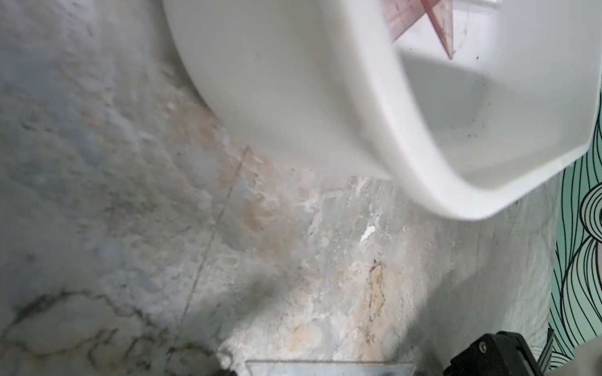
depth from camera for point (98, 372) ~2.9 inches.
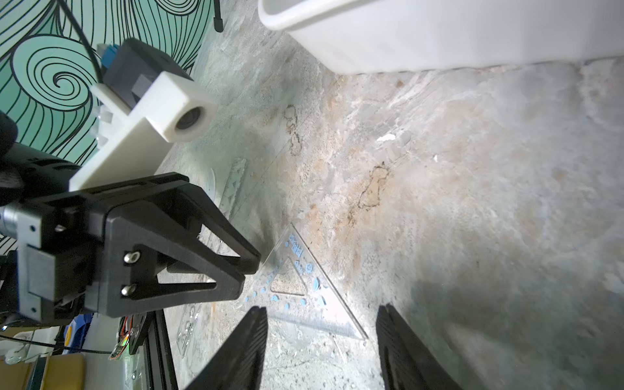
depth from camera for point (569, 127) ~3.1 inches.
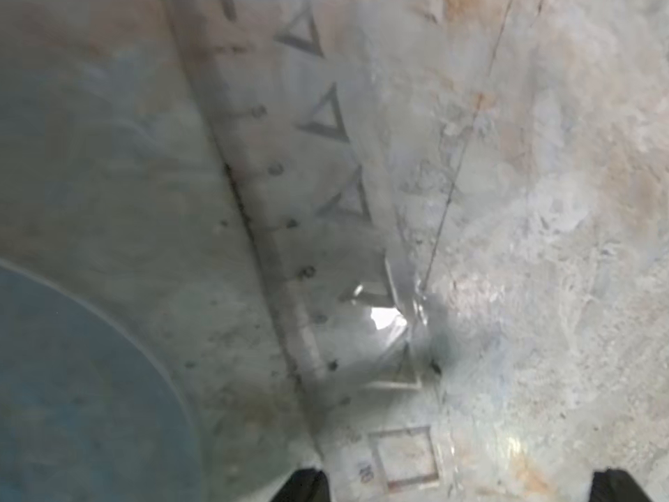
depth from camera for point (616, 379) ~5.2 inches.
